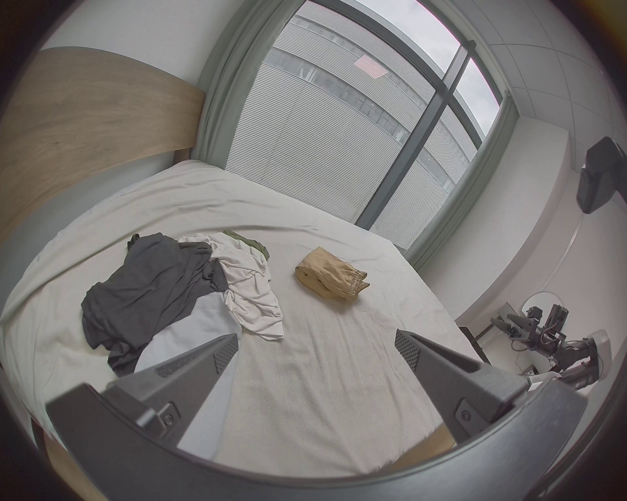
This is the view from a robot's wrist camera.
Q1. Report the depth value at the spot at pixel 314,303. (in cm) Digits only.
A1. 50.6

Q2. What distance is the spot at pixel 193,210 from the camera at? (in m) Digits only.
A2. 0.547

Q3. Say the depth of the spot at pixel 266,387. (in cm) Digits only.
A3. 25.7

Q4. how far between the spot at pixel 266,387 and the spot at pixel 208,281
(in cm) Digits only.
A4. 25.8

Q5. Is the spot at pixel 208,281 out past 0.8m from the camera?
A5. Nope

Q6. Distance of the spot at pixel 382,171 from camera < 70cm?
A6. Nope

